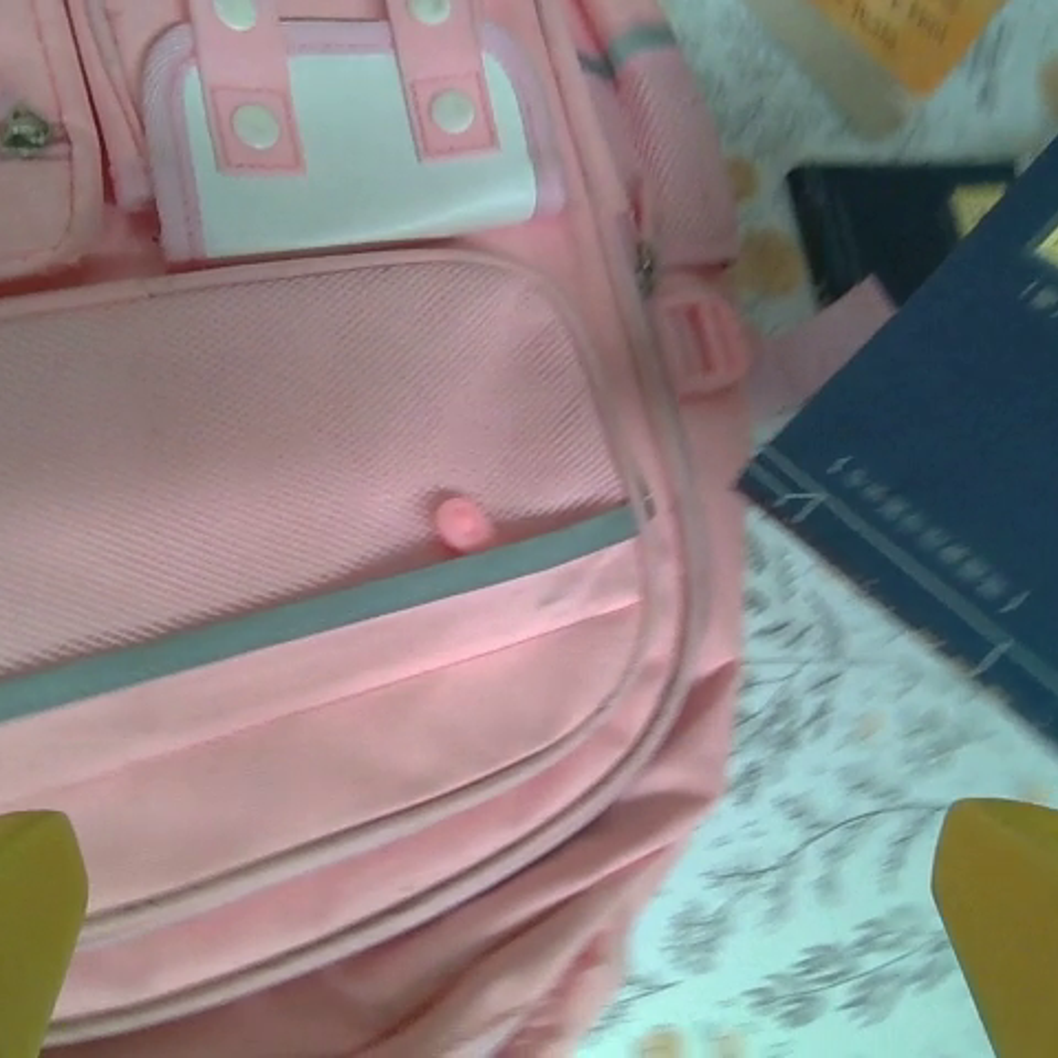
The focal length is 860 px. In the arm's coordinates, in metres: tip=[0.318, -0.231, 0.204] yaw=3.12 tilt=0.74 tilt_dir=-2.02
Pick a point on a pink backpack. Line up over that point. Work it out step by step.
Pink backpack: at (267, 441)
Going straight down, the gripper lands at: (330, 778)
Offset right in the picture: about -0.017 m
Offset up in the picture: about 0.081 m
Picture right, in the arm's axes = (cos(yaw), sin(yaw)) = (cos(3.12), sin(3.12)) = (-1.000, 0.022)
Picture up, in the arm's axes = (-sin(yaw), cos(yaw)) = (-0.022, -1.000)
Move = offset right * picture right + offset up * picture up = -0.017 * (-1.000, 0.022) + 0.081 * (-0.022, -1.000) = (0.015, -0.081) m
Goal = tip + move = (0.318, -0.231) + (0.015, -0.081) = (0.333, -0.312) m
Length of the move = sqrt(0.015^2 + (-0.081)^2) = 0.082 m
Lined up before the move (within 0.02 m)? 0.082 >= 0.02, so no
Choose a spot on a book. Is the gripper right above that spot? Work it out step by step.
Book: at (986, 468)
Going straight down, the gripper lands at: (330, 778)
Offset right in the picture: about 0.134 m
Offset up in the picture: about 0.067 m
Picture right, in the arm's axes = (cos(yaw), sin(yaw)) = (cos(3.12), sin(3.12)) = (-1.000, 0.022)
Picture up, in the arm's axes = (-sin(yaw), cos(yaw)) = (-0.022, -1.000)
Move = offset right * picture right + offset up * picture up = 0.134 * (-1.000, 0.022) + 0.067 * (-0.022, -1.000) = (-0.135, -0.064) m
Goal = tip + move = (0.318, -0.231) + (-0.135, -0.064) = (0.183, -0.295) m
Length of the move = sqrt((-0.135)^2 + (-0.064)^2) = 0.149 m
Lined up (within 0.02 m)? 0.149 >= 0.02, so no
